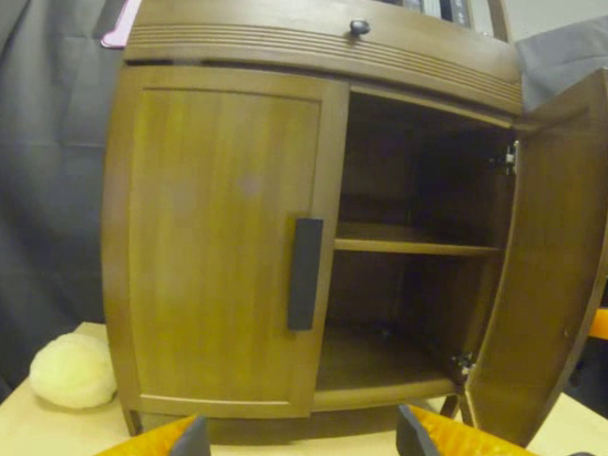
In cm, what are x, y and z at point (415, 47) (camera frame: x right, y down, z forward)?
(15.6, -28.6, 41.5)

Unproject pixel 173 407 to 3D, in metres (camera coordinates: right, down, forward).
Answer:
(-0.192, 0.300, 0.433)

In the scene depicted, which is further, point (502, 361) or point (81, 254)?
point (81, 254)

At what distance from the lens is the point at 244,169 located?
400 millimetres

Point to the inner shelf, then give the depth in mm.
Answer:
[415,245], 477 mm

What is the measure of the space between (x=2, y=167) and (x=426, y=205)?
1.100m

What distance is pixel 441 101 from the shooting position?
440 mm

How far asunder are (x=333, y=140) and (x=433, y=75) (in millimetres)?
185

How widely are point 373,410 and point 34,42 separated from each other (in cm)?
147.6

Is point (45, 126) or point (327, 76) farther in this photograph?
point (45, 126)

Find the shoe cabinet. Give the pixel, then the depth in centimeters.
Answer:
(299, 204), 41.9 centimeters

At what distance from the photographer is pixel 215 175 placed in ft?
1.295

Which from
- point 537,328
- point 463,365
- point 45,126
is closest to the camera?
point 537,328

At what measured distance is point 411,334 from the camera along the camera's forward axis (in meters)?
0.756

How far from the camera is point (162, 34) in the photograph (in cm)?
35.7

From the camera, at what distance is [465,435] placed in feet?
0.357

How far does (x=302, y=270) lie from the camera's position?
40.5cm

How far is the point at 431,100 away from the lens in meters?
0.439

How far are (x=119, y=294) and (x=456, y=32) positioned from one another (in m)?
0.630
